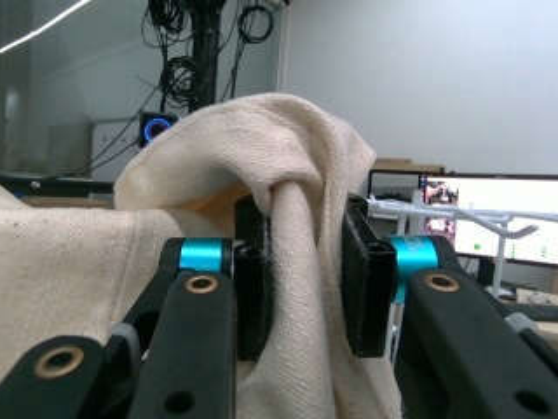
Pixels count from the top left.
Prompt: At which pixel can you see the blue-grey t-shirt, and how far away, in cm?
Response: There isn't a blue-grey t-shirt in this view.

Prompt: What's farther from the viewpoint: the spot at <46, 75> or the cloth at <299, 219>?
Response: The spot at <46, 75>

